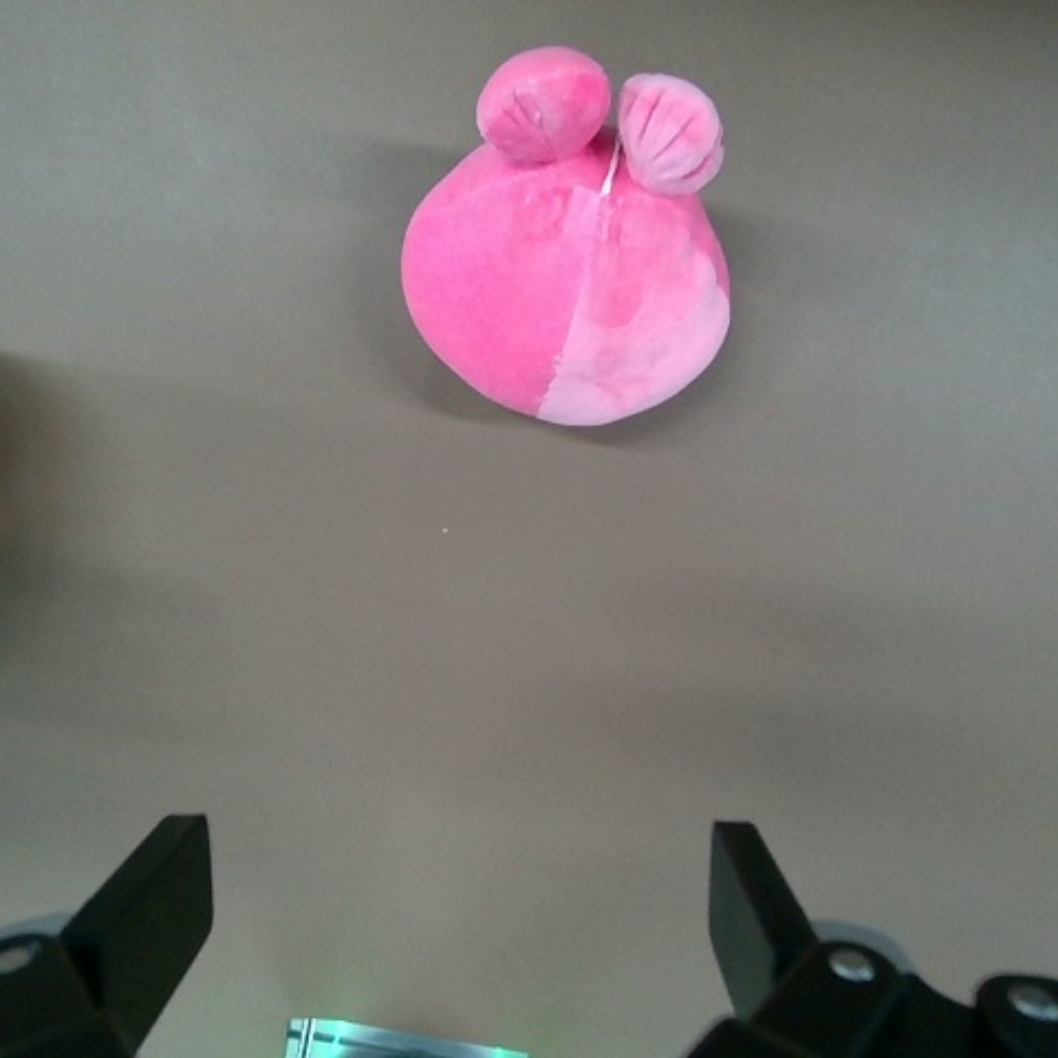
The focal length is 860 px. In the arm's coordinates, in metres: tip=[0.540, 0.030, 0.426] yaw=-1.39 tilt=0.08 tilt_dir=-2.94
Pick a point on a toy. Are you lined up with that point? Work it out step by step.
Toy: pixel (569, 285)
Spot straight below the gripper: (502, 499)
Offset right in the image ≈ 0.037 m
Offset up in the image ≈ 0.128 m
Image right, in the arm's axes = (cos(yaw), sin(yaw)) = (cos(-1.39), sin(-1.39)) = (0.180, -0.984)
Image up, in the arm's axes = (-sin(yaw), cos(yaw)) = (0.984, 0.180)
Move = offset right · image right + offset up · image up = 0.037 · (0.180, -0.984) + 0.128 · (0.984, 0.180) = (0.133, -0.013) m
Target = tip + move = (0.540, 0.030) + (0.133, -0.013) = (0.673, 0.017) m
Length of the move = √(0.133² + (-0.013)²) = 0.134 m
Lined up (within 0.02 m)? 0.134 ≥ 0.02, so no
